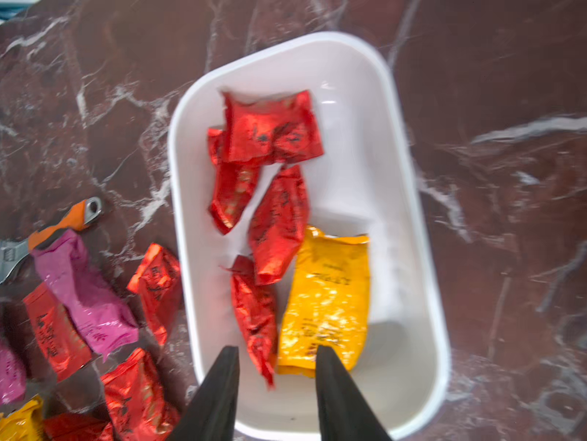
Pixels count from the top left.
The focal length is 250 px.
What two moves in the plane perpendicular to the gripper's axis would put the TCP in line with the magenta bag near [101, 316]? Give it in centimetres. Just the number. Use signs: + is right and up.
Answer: -17.2, -10.2
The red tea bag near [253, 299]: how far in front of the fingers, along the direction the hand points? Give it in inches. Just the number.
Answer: 3.1
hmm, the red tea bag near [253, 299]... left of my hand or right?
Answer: left
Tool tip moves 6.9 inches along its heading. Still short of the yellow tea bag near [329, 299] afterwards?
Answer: no
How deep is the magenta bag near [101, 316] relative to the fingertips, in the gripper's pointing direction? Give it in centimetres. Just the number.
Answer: 11.4
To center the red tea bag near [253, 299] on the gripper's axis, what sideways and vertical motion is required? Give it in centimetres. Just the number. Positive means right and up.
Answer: -1.8, -4.6
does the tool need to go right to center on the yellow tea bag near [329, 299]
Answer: yes
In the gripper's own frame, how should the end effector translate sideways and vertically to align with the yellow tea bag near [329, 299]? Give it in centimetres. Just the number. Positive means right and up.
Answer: 3.9, -4.4
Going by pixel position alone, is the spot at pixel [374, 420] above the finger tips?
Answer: no
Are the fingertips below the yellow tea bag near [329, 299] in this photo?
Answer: yes
